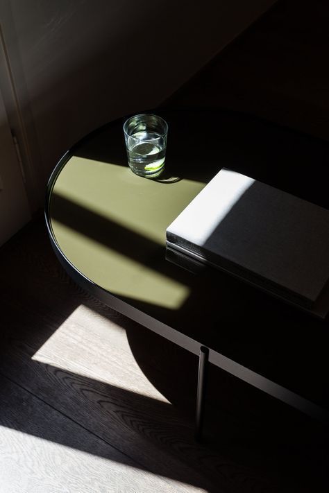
- the black metal table leg seen at 200,391 depth value (feet): 4.7
- the drinking glass seen at 146,144 depth (from camera) (feet): 5.1
- 3D dist the black metal table leg seen at 200,391 to the point at 123,174 (feet): 1.4
- the glass rim seen at 146,115 depth (from camera) (feet): 5.2
- the point at 61,411 range from camera (feet): 5.2
